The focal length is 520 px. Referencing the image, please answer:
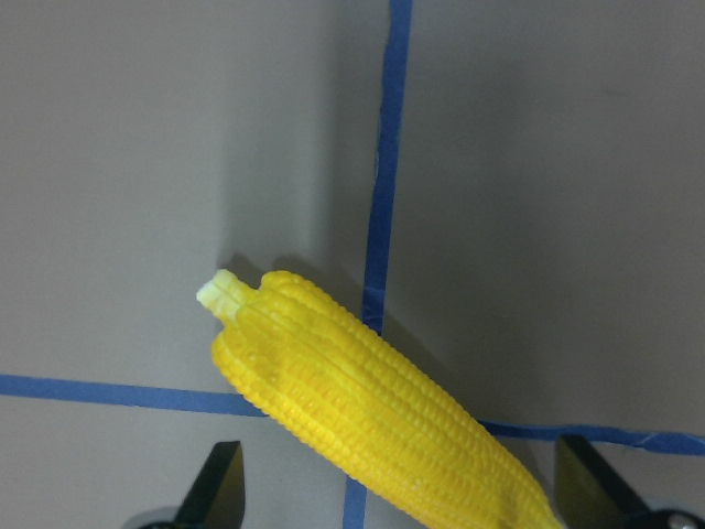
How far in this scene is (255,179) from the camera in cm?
23.0

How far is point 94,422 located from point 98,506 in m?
0.046

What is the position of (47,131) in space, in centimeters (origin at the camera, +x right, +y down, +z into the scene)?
(-13.9, -5.8, 22.7)

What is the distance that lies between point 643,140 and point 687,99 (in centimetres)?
2.5

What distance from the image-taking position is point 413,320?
0.241m

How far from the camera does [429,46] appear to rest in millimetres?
220

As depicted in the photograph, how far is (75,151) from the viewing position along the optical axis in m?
0.228

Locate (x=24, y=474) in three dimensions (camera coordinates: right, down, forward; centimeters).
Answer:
(-16.8, 10.5, 25.5)

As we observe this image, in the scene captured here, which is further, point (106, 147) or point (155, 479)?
point (155, 479)

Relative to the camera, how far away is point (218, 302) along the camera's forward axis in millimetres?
216

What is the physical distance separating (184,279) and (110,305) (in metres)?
0.038

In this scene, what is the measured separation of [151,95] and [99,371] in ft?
0.431

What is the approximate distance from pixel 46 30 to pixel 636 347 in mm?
300

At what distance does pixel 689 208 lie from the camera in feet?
0.762

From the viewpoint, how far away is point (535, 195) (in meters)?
0.231

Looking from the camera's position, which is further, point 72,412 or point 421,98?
point 72,412

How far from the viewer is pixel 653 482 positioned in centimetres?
25.5

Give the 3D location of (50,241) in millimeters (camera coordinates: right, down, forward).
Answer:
(-143, -10, 235)

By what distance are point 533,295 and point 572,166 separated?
60 mm

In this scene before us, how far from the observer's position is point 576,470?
5.18 inches
